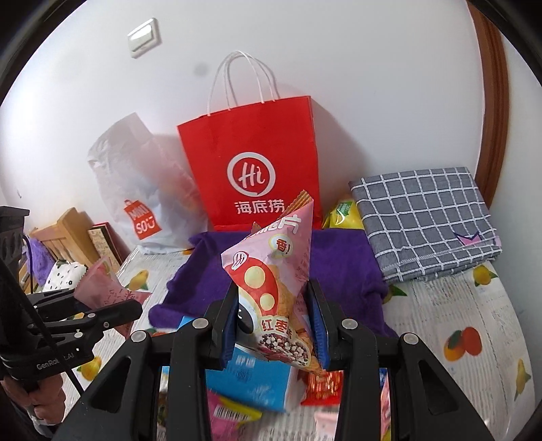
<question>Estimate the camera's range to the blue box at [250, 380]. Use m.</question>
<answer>About 0.171 metres</answer>
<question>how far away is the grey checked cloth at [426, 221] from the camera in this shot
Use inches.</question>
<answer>About 13.1 inches</answer>
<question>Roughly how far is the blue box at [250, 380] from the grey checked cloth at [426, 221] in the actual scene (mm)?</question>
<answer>About 399 millimetres</answer>
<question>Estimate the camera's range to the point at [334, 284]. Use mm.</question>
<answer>About 320 millimetres</answer>
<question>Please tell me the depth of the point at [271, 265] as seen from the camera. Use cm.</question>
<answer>About 9.1 centimetres</answer>
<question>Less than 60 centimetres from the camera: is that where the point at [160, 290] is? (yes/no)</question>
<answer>Yes</answer>
